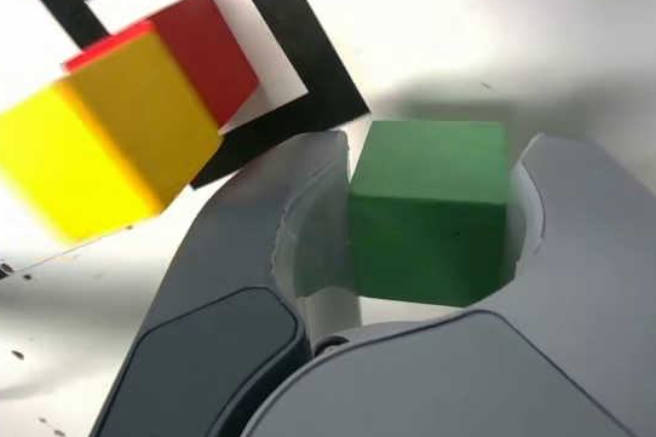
For the yellow cube, the width is 38mm.
The overall length of the yellow cube works out to 54mm.
